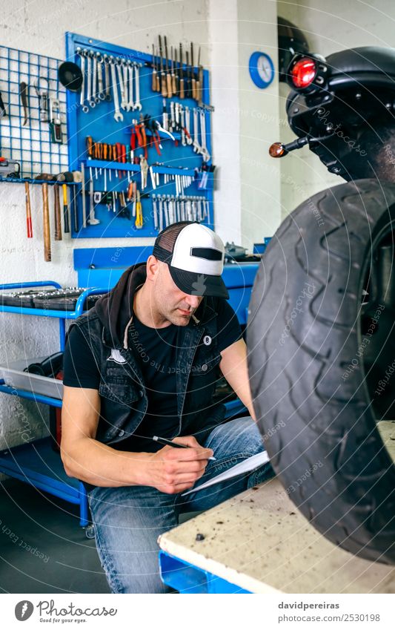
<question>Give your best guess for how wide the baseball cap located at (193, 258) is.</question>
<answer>0.18 m.</answer>
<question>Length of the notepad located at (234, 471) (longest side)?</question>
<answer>0.23 m.</answer>
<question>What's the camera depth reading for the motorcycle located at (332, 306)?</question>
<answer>1.74 m.</answer>
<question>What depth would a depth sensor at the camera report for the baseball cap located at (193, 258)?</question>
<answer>2.52 m.</answer>
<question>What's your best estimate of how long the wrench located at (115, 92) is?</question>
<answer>0.34 m.</answer>
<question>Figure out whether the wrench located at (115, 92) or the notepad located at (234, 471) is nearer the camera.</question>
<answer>The notepad.</answer>
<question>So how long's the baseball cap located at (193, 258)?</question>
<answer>0.28 m.</answer>
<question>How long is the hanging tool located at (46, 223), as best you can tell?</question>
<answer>0.36 m.</answer>
